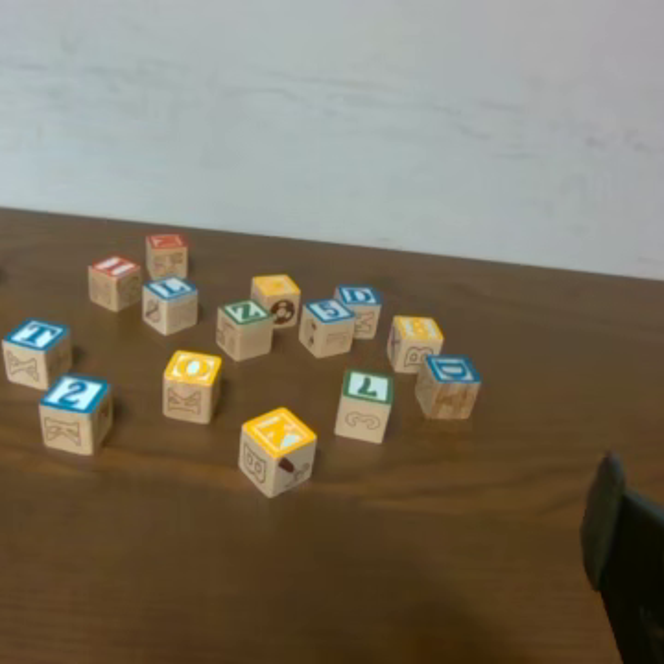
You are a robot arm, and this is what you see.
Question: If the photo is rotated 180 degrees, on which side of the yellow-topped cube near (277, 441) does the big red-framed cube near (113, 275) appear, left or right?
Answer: right

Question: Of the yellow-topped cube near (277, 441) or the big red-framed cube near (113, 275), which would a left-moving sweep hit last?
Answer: the big red-framed cube

